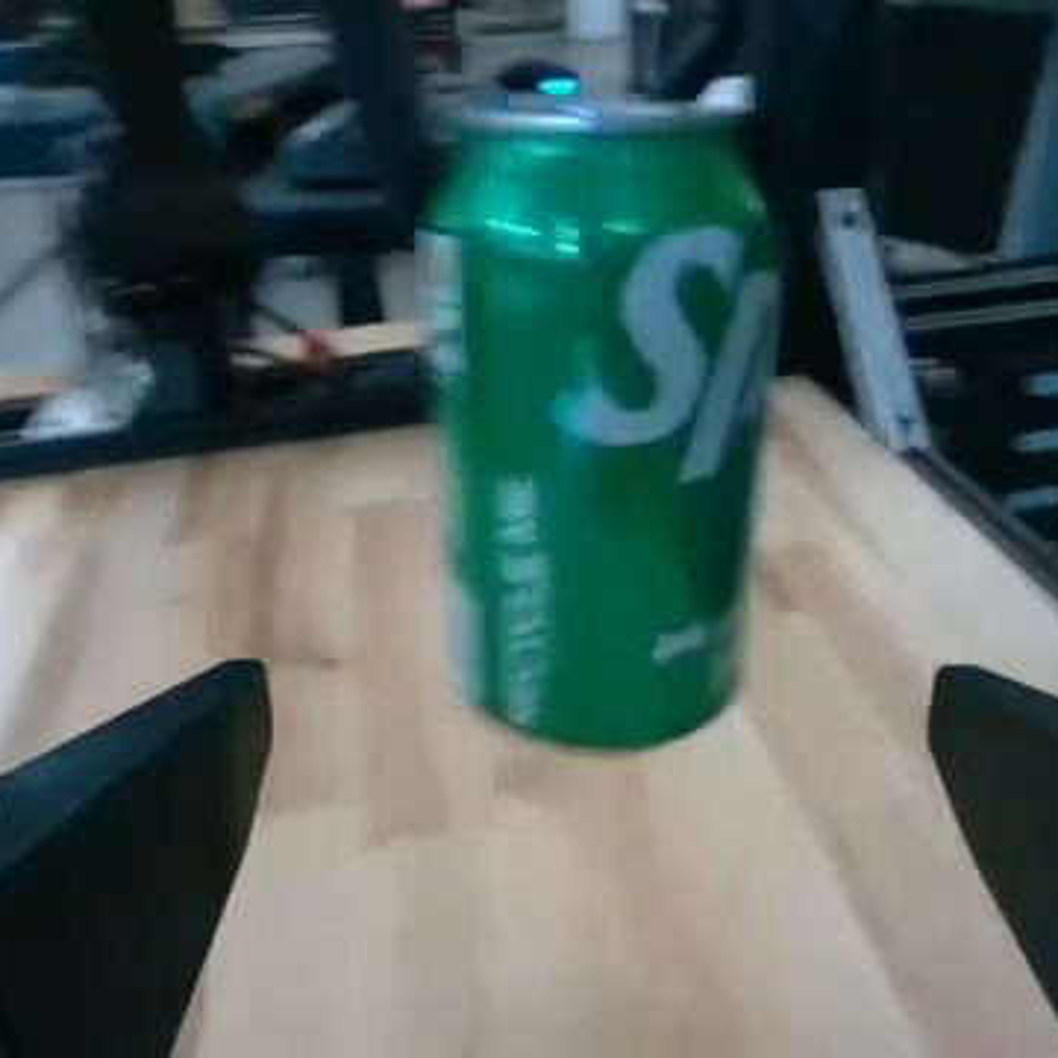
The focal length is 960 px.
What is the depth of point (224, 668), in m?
0.102
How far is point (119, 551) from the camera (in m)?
0.453
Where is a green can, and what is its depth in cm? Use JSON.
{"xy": [598, 248], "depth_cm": 14.8}
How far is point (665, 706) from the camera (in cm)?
19.3
